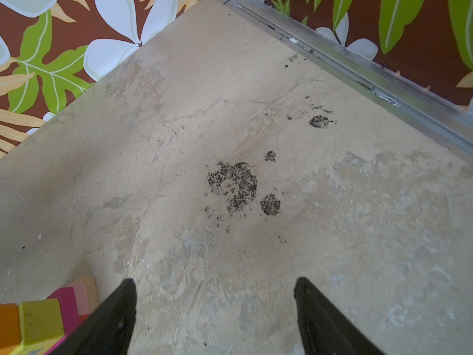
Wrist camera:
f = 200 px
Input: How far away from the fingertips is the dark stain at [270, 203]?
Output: Approx. 11.3 cm
